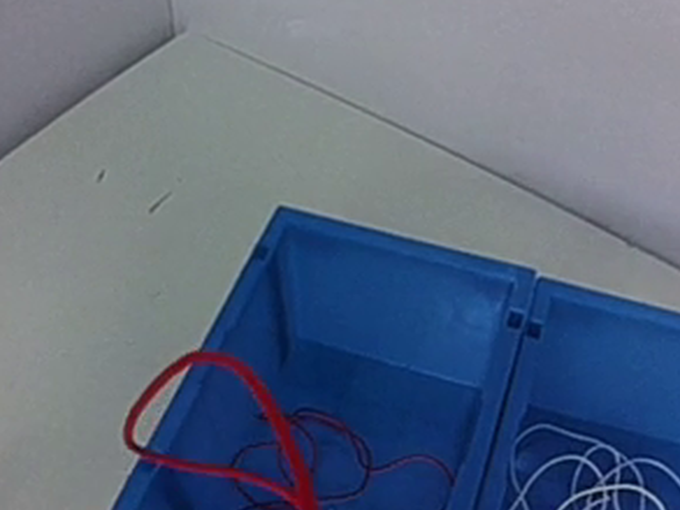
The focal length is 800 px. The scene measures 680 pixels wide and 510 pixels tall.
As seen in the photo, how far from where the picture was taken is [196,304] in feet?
1.81

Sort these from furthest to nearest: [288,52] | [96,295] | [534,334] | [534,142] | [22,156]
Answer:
[288,52] > [22,156] > [534,142] > [96,295] > [534,334]

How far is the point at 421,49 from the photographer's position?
0.61 meters

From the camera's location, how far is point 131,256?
1.899ft

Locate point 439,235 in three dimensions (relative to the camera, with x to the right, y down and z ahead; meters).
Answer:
(0.075, -0.015, 0.598)

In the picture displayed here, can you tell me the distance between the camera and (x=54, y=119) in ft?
2.24

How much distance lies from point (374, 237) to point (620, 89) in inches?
8.57

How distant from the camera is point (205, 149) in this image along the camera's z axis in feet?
2.15

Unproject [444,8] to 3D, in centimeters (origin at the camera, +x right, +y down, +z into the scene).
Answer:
(7.8, -18.3, 57.0)

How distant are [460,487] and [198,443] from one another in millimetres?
135

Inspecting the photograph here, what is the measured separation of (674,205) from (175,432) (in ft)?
1.28

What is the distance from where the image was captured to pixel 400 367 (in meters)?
0.52

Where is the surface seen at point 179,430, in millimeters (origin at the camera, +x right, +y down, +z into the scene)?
(-76, 84, 370)

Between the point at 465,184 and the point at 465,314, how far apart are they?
201 millimetres

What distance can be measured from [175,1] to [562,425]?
548 mm

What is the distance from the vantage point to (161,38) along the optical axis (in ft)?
2.54

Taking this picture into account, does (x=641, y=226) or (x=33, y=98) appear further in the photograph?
(x=33, y=98)

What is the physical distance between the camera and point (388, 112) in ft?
2.22

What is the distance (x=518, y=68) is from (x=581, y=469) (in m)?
0.29

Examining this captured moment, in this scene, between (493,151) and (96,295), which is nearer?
(96,295)

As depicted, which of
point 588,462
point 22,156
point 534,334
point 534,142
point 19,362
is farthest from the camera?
point 22,156

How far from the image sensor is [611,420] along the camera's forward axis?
479 millimetres

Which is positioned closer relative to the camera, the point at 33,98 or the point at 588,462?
the point at 588,462
